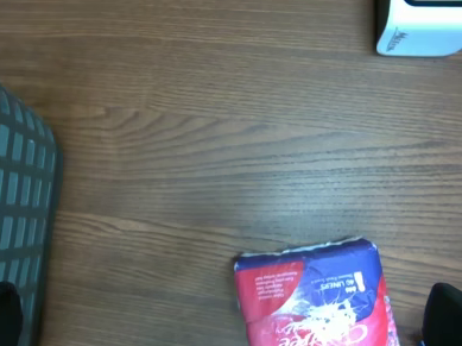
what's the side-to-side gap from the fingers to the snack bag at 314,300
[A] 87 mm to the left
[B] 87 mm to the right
B

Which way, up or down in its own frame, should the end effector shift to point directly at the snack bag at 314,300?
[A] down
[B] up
A

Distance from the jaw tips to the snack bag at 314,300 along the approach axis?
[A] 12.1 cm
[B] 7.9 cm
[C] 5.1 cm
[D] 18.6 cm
D

